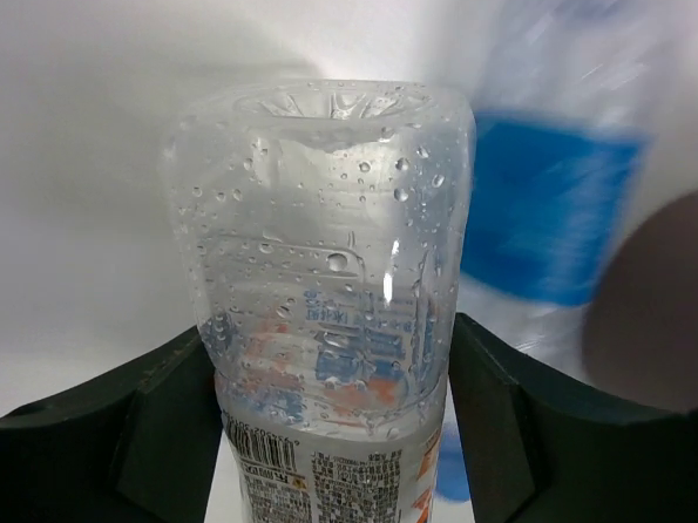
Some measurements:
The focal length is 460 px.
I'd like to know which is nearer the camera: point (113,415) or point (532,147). Point (113,415)
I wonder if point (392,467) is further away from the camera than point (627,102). Nope
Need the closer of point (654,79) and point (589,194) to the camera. Point (589,194)
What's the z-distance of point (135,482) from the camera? 0.080 meters
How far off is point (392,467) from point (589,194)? 0.112 meters
